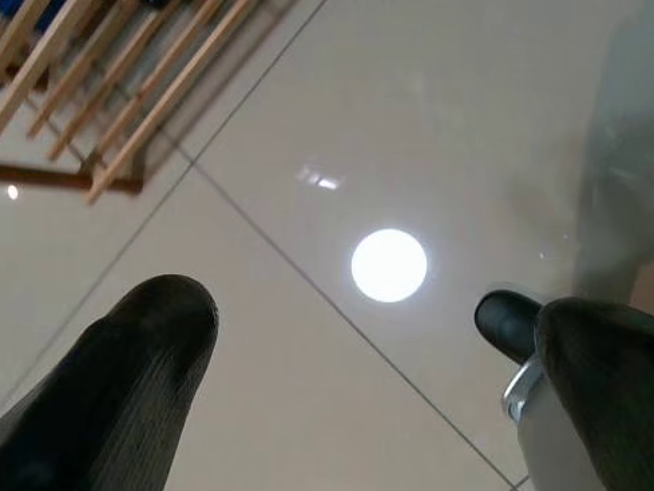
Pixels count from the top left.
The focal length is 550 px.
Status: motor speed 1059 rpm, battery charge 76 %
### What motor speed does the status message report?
1059 rpm

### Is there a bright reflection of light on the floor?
Yes, there is.

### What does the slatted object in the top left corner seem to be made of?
It seems to be made of wood.

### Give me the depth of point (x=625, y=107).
61.2 centimeters

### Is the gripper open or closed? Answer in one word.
Open

